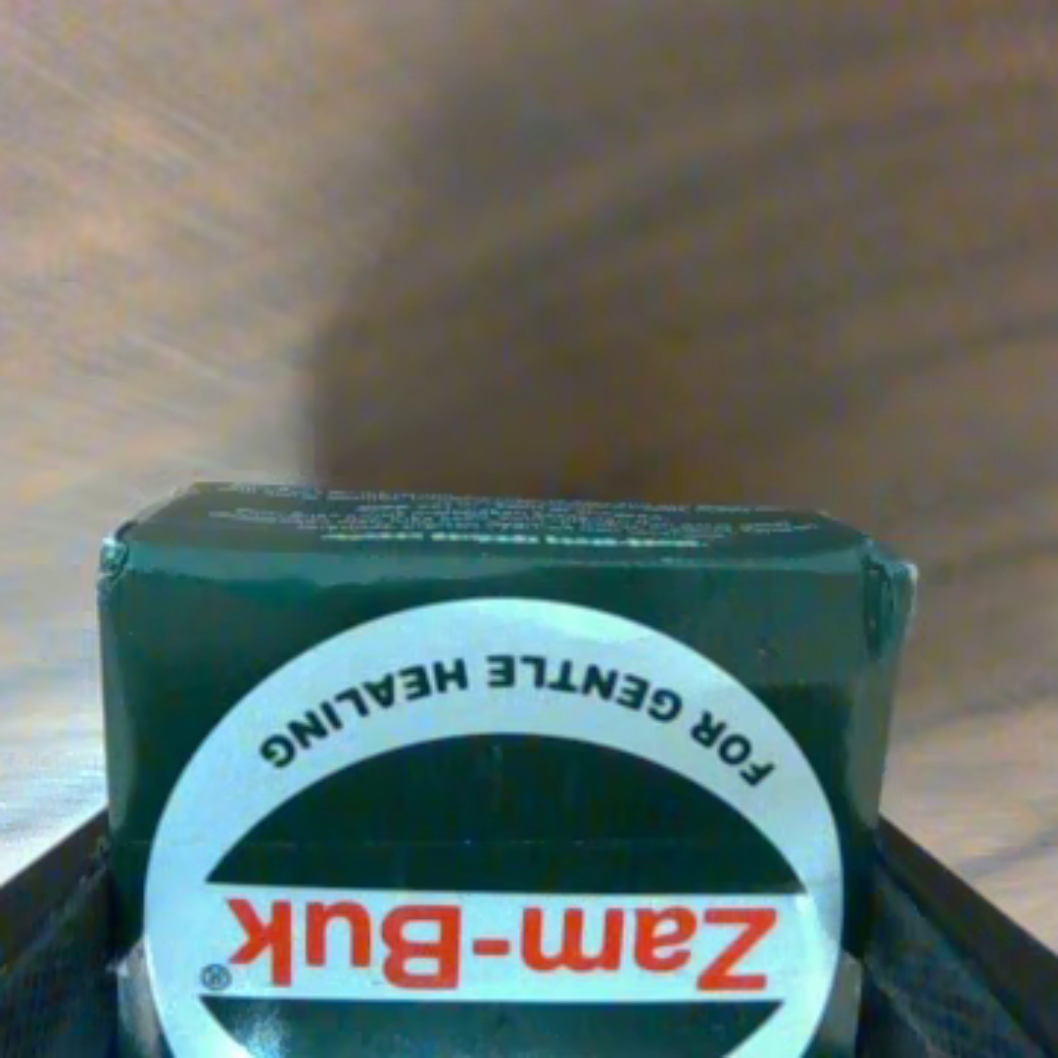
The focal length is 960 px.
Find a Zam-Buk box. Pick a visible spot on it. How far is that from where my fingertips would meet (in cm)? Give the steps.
Where the fingertips would meet: pixel (492, 875), depth ≈ 9.5 cm
Zam-Buk box: pixel (498, 718), depth ≈ 6.9 cm
Forward = object depth − fingertip depth = 6.9 − 9.5 = -2.6 cm
Right of the fingertips ≈ 0.0 cm
Down from the fingertips ≈ -2.1 cm
Distance = √(forward² + right² + down²) = √((-2.6)² + 0.0² + (-2.1)²) = 3.3 cm
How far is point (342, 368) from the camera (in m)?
0.111
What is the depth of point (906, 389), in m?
0.105
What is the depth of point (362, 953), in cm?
7.2
